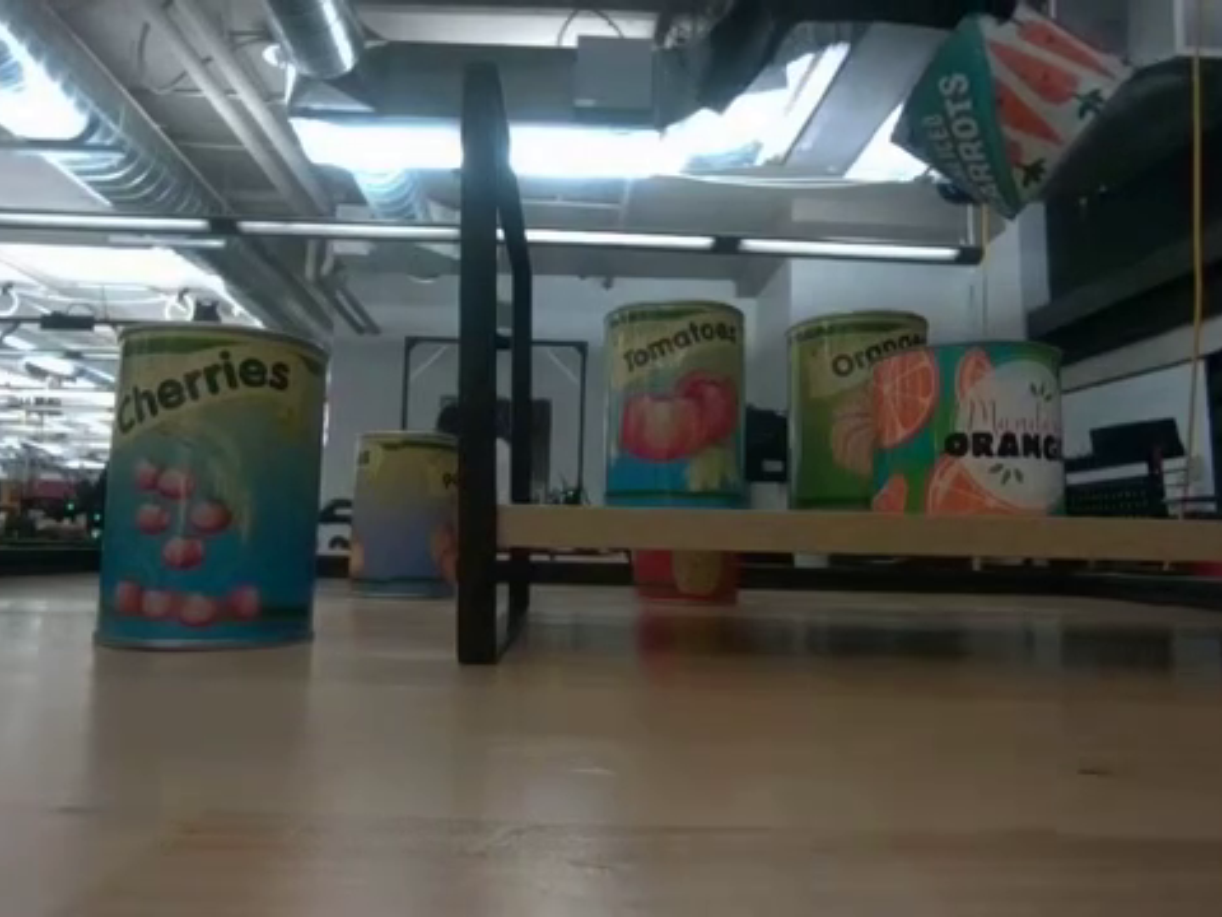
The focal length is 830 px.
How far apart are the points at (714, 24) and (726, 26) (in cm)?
1.2
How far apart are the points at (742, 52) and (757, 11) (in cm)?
2.5
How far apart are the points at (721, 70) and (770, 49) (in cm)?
4.9
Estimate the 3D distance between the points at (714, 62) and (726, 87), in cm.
1.2
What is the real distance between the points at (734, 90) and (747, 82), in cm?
2.4
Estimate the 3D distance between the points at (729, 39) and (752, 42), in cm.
3.2
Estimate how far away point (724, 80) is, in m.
0.36
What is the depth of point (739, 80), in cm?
35.6
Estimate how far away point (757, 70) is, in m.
0.38
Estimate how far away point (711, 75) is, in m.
0.36
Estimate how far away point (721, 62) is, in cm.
35.5
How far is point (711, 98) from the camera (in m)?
0.37
